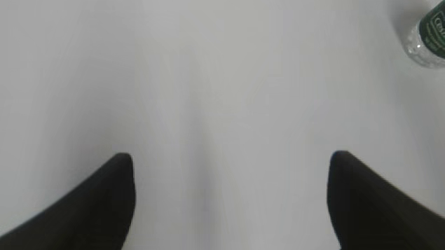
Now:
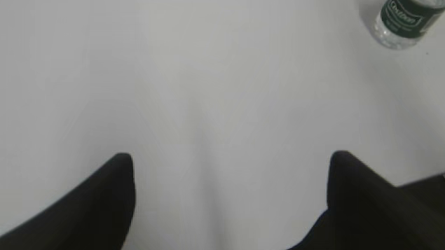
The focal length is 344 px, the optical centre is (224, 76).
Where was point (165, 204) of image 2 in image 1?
[162, 238]
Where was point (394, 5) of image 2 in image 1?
[439, 22]
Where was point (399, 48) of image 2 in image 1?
[432, 67]
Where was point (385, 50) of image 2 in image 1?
[417, 68]
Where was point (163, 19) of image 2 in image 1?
[167, 9]
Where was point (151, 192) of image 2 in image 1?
[147, 222]
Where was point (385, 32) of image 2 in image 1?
[419, 46]
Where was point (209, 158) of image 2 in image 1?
[213, 186]
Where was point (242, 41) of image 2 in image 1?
[257, 45]
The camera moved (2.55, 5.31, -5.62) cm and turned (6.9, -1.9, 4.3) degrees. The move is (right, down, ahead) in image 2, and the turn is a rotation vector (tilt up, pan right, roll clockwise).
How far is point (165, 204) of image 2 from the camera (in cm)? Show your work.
In image 1: (162, 238)
Lens distortion: small
Corrected for the turn = (162, 238) rotated by (-6.9, 1.9, -4.3) degrees = (185, 295)
Parallax in y = 295 − 204 = 91 px
Pixels from centre = 295 − 76 = 219 px
Depth = (focal length × move down − pixels from centre × move ahead) ÷ parallax = (344 × 5.31 − 219 × (-5.62)) ÷ 91 = (1826.64 − (-1230.78)) ÷ 91 = 3057.42 ÷ 91 = 33.6 cm
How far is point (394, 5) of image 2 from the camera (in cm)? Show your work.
In image 1: (439, 22)
Lens distortion: small
Corrected for the turn = (439, 22) rotated by (-6.9, 1.9, -4.3) degrees = (449, 47)
Parallax in x = 449 − 394 = 55 px
Pixels from centre = 449 − 224 = 225 px
Depth = (focal length × move right − pixels from centre × move ahead) ÷ parallax = (344 × 2.55 − 225 × (-5.62)) ÷ 55 = (877.2 − (-1264.5)) ÷ 55 = 2141.7 ÷ 55 = 38.9 cm
